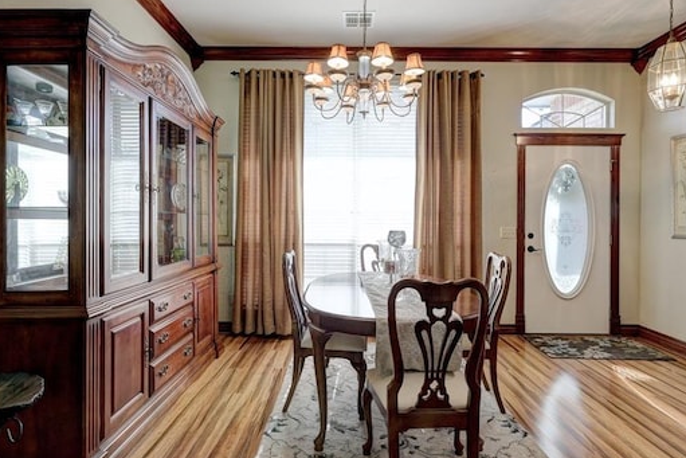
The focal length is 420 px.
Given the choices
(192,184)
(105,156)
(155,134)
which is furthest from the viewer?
(192,184)

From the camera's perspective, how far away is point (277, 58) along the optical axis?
4506mm

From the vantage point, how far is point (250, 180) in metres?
4.44

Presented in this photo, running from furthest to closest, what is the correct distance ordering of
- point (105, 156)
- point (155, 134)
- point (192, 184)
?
point (192, 184), point (155, 134), point (105, 156)

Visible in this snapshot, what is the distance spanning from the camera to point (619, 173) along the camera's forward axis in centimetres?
456

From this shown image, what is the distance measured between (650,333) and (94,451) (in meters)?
4.99

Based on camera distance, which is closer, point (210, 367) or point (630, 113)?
point (210, 367)

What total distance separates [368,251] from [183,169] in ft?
7.13

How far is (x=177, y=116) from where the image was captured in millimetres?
3034

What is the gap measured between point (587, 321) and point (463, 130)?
2.48 m

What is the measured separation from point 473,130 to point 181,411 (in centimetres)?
371

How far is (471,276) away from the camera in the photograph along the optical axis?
4.36 meters

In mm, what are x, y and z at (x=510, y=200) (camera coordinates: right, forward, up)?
(1837, 4581, 311)

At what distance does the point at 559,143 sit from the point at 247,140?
337 centimetres

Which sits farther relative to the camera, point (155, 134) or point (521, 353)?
point (521, 353)

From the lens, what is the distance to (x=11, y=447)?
1980 millimetres

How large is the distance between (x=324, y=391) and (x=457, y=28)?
3472mm

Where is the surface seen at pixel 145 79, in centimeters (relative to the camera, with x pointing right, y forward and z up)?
(-119, 253, 90)

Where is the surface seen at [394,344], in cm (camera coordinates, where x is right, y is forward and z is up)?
(21, 175, -48)

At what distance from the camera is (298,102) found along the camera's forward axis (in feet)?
14.5

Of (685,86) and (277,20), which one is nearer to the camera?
(685,86)

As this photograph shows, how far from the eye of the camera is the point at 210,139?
3774mm

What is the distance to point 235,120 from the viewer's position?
4.54 metres
